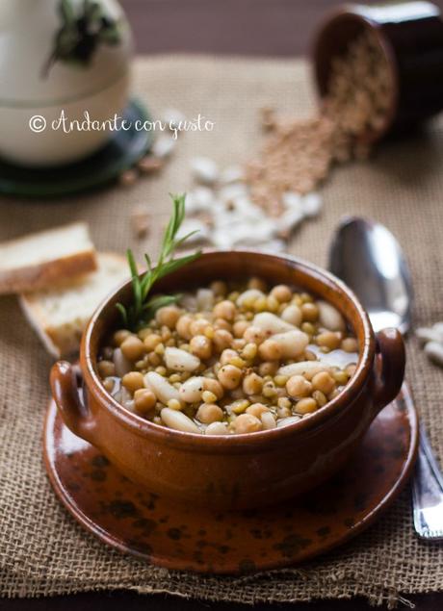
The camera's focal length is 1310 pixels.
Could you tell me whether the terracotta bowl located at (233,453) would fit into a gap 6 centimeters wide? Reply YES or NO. NO
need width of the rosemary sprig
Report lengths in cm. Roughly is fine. Around 3 centimeters
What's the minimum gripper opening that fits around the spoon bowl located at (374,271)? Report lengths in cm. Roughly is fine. Around 4 centimeters
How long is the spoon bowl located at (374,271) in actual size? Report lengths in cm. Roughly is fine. Around 7 centimeters
